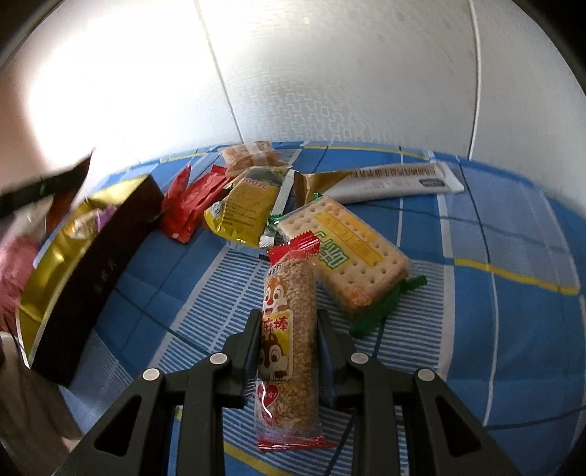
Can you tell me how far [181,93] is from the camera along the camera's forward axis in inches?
13.03

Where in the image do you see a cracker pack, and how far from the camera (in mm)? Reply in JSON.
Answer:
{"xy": [352, 253], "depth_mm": 145}

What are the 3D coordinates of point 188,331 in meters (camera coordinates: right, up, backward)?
(-0.077, -0.059, -0.151)

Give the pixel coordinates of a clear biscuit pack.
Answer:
(249, 156)

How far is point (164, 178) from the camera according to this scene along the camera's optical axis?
375mm

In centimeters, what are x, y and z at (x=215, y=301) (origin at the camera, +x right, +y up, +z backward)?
(-5.8, -3.6, -16.5)

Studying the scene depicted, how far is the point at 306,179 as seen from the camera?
21.4cm

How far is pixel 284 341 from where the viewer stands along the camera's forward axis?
0.092m

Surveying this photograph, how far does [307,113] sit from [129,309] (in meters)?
0.366

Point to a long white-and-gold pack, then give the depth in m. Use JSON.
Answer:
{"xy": [396, 181], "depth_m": 0.200}

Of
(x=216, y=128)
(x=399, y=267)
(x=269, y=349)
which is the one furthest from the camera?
(x=216, y=128)

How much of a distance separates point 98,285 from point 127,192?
17.5 cm

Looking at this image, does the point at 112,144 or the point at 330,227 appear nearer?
the point at 330,227

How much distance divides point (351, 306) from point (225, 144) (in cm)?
42.0

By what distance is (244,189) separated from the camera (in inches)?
7.86

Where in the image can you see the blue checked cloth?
(513, 227)

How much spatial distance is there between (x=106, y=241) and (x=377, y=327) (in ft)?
0.876

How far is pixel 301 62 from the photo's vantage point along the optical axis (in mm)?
246

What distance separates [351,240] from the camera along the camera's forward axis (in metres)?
0.151

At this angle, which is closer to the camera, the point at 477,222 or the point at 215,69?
the point at 477,222

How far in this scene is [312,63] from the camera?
243mm

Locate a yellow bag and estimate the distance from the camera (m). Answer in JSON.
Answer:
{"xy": [244, 212], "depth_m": 0.188}
